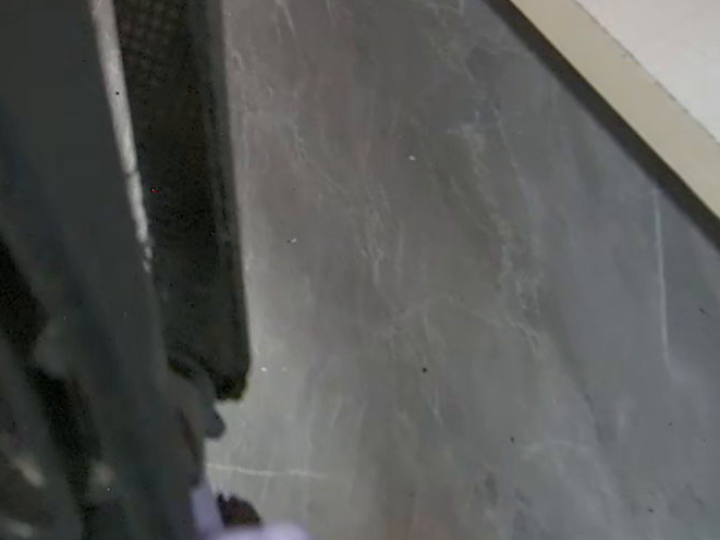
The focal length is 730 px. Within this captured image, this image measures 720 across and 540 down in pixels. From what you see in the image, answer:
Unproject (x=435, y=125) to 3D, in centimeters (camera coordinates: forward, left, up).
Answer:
(28.3, -2.4, 4.8)

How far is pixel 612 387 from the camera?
271mm

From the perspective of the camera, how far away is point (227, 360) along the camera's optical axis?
0.290 feet

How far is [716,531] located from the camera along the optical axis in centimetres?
26.7

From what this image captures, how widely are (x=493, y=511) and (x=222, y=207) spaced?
0.188m

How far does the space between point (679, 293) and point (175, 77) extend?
24.3 cm

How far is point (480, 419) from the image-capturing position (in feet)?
0.839

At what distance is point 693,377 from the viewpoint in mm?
279

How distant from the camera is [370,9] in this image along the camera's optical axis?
0.291 m

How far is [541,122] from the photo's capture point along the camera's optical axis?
0.295 m

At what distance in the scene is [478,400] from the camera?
25.7 cm

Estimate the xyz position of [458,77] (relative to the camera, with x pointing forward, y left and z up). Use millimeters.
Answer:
(292, -33, 66)

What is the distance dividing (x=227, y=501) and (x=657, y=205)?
0.780ft

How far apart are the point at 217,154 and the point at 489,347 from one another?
19.6cm

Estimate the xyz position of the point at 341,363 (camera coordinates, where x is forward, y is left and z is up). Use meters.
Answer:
(0.247, 0.008, -0.026)

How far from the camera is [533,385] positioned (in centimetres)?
26.4
